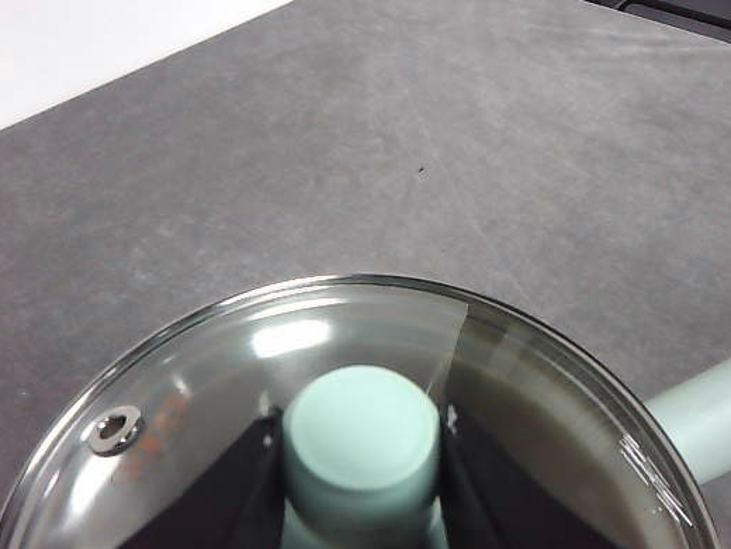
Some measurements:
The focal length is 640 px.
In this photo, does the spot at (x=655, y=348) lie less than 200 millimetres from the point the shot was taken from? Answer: no
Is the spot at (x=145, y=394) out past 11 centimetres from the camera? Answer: yes
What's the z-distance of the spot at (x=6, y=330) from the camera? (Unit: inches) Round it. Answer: approximately 14 inches
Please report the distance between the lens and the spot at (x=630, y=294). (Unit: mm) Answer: approximately 396 millimetres
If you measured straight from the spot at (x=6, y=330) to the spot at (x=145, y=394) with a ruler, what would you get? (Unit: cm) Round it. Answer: approximately 25 centimetres
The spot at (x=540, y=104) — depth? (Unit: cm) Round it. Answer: approximately 56 centimetres
